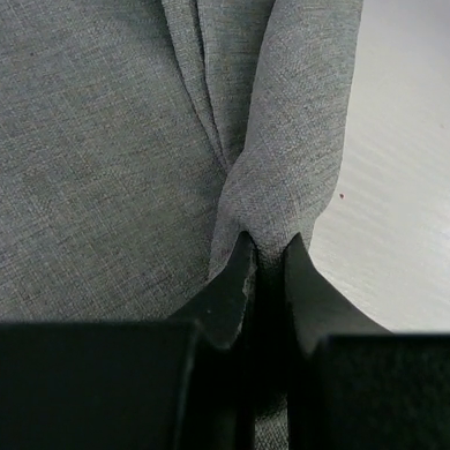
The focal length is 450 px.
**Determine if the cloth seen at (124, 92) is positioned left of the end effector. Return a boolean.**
true

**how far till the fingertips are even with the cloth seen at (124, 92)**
approximately 2.0 in

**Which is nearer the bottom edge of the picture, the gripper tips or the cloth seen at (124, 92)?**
the gripper tips

